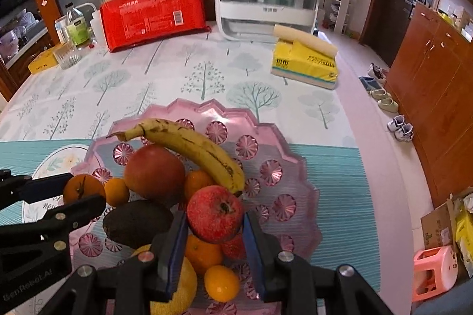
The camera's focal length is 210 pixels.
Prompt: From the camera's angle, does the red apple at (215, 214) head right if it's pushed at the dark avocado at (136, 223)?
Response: no

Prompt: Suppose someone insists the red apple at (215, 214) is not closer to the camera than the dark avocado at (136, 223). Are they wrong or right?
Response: wrong

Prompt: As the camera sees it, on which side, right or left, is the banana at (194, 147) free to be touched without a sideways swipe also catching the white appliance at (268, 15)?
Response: left

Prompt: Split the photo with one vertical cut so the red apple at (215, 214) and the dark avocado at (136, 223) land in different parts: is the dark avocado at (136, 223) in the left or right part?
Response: left

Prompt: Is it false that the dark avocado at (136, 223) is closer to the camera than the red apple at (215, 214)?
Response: yes

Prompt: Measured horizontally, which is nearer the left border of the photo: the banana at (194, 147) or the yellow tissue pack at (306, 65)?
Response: the banana

